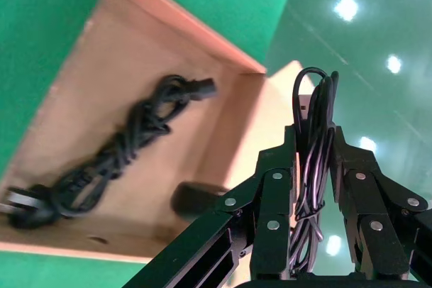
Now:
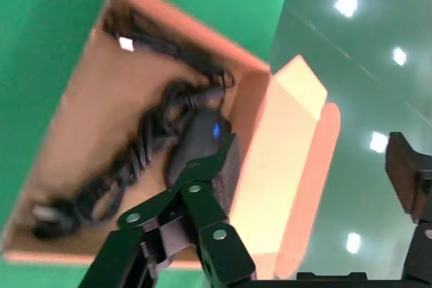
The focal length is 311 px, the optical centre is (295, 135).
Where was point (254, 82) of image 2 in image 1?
[248, 83]
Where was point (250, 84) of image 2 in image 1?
[244, 85]
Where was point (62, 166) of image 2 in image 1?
[46, 155]
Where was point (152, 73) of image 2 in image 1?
[145, 67]
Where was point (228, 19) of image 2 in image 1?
[227, 19]
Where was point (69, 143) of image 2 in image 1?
[55, 132]
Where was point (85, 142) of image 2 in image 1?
[71, 132]
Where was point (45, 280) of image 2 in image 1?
[19, 269]
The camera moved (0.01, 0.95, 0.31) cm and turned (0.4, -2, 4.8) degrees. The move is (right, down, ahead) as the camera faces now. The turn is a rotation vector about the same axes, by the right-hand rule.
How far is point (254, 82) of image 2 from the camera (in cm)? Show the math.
Same point in image 1: (248, 83)
Lens distortion: small
Corrected for the turn = (248, 83) rotated by (-0.4, 2, -4.8) degrees = (255, 89)
Shift in y = 89 - 82 = 7 px, too small to triangulate
Estimated depth ≈ 40.7 cm
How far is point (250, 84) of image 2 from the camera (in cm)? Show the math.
Same point in image 1: (244, 85)
Lens distortion: small
Corrected for the turn = (244, 85) rotated by (-0.4, 2, -4.8) degrees = (251, 91)
Shift in y = 91 - 84 = 7 px, too small to triangulate
Estimated depth ≈ 40.8 cm
